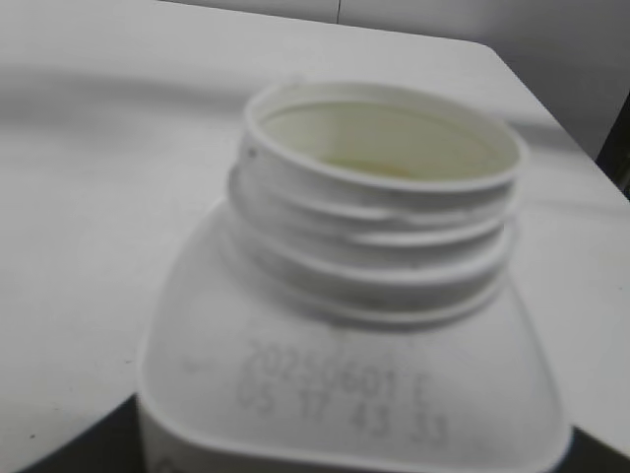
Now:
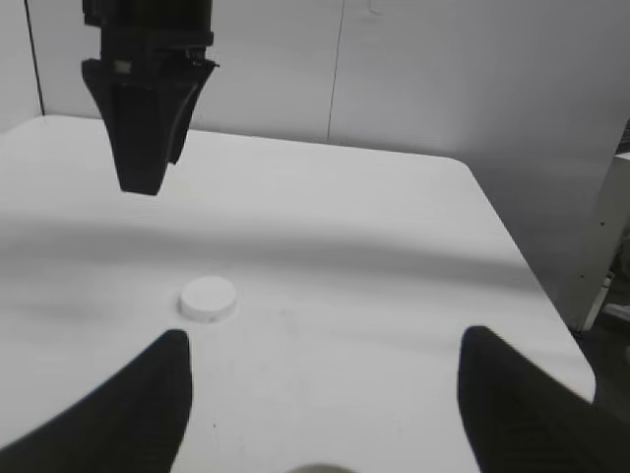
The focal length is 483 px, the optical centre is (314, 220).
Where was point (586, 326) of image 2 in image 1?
hidden
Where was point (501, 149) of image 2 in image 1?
[527, 32]
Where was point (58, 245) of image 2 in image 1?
[24, 87]
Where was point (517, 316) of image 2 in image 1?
[555, 173]
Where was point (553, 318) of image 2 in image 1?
[595, 177]
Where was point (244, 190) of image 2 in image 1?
[241, 53]
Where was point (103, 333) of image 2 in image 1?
[75, 166]
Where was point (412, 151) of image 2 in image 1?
[428, 33]
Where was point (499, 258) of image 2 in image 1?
[531, 124]
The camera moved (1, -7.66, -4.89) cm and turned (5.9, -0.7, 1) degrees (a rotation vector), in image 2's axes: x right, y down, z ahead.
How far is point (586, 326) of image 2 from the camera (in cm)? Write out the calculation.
Same point in image 1: hidden, so can't triangulate
Depth by eye ≈ 134.5 cm
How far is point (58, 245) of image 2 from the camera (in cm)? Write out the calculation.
Same point in image 1: (24, 87)
Lens distortion: small
With the camera's turn undone = (24, 87) rotated by (-5.9, 0.7, -1) degrees = (36, 145)
Parallax in y = 145 − 245 = -100 px
Pixels from centre = 145 − 220 = -75 px
Depth = (focal length × move down − pixels from centre × move ahead) ÷ parallax = (483 × (-7.66) − (-75) × (-4.89)) ÷ (-100) = (-3699.78 − 366.75) ÷ (-100) = -4066.53 ÷ (-100) = 40.7 cm
